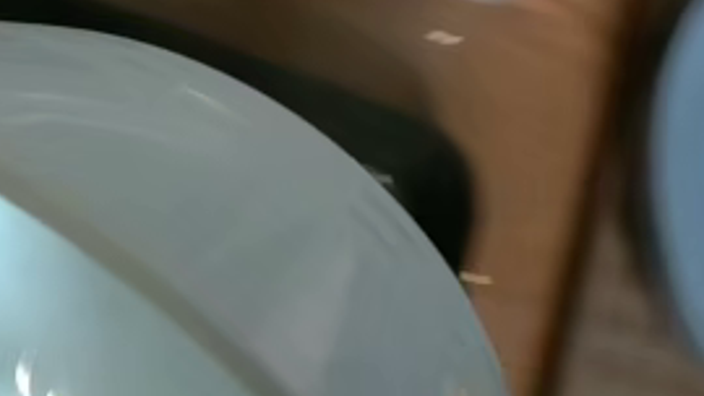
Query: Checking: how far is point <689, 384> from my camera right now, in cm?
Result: About 30.9 cm
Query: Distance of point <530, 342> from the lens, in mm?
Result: About 293 mm
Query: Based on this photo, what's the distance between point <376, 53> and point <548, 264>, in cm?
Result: About 9.6 cm
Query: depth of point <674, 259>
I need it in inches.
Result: About 11.0 in
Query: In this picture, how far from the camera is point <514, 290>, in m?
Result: About 0.294 m
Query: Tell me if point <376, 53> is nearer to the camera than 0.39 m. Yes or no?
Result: Yes
